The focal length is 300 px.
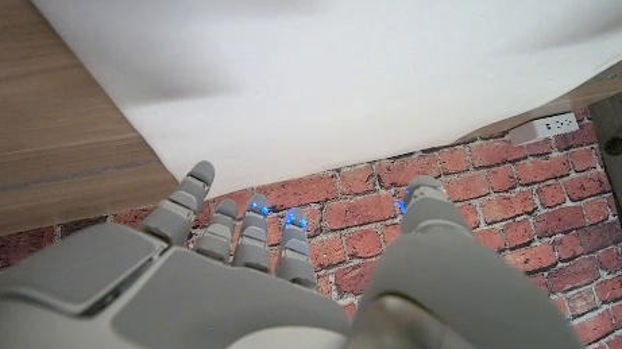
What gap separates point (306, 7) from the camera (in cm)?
19.6

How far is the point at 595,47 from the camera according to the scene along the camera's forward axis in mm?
411

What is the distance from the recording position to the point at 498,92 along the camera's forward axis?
48.4 cm

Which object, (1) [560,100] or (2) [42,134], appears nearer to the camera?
(2) [42,134]

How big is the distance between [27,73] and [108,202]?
36.8 cm

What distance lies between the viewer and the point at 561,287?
0.849m

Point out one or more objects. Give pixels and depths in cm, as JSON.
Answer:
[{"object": "foam", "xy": [386, 39], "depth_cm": 25.9}]

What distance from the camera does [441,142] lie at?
766 millimetres

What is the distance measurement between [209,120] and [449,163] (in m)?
0.700

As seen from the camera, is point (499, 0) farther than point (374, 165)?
No

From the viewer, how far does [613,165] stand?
1.768m

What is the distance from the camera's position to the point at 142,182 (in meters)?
0.436

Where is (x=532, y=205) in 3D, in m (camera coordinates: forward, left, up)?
(0.877, -0.597, -0.083)

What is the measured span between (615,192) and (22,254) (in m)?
2.504

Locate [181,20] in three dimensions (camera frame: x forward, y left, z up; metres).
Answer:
(0.173, 0.075, 0.081)

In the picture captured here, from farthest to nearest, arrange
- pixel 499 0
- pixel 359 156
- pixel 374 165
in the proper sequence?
pixel 374 165, pixel 359 156, pixel 499 0

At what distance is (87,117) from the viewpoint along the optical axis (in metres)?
0.243

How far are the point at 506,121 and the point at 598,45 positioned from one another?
38.6 centimetres
